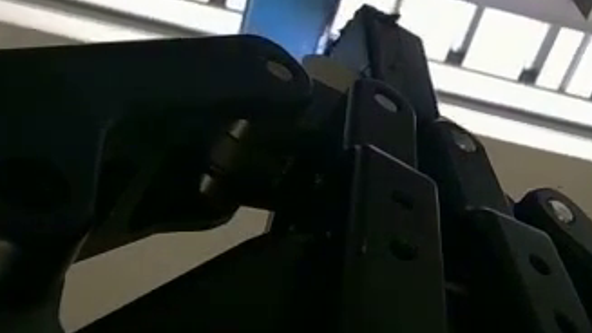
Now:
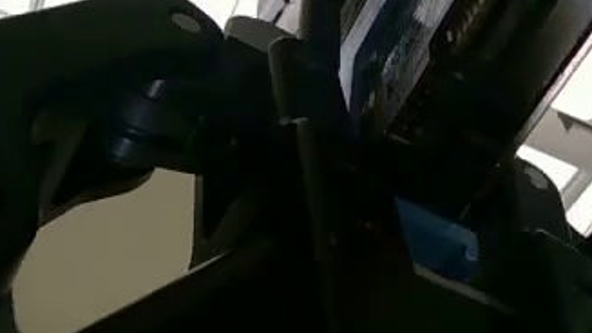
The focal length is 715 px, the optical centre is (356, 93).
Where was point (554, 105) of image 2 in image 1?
out of view
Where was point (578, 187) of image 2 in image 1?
[548, 38]
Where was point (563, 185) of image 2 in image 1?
[534, 41]
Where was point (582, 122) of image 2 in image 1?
out of view
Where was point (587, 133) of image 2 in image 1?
out of view
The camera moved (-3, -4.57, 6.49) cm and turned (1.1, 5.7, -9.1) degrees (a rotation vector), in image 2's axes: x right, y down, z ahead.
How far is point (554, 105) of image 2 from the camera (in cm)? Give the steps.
Same point in image 1: out of view, so can't triangulate
Estimated depth: about 24.7 cm
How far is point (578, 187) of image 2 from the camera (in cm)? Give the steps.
Same point in image 1: (548, 38)
Lens distortion: small
Without the rotation = (548, 38) rotated by (-1.1, -5.7, 9.1) degrees = (479, 78)
Parallax in y = 78 - 187 = -109 px
Pixels from centre = 78 - 93 = -15 px
Depth = (focal length * move down - pixels from centre * move ahead) / parallax = (715 * (-4.57) - (-15) * 6.49) / (-109) = (-3267.55 - (-97.35)) / (-109) = -3170.2 / (-109) = 29.1 cm
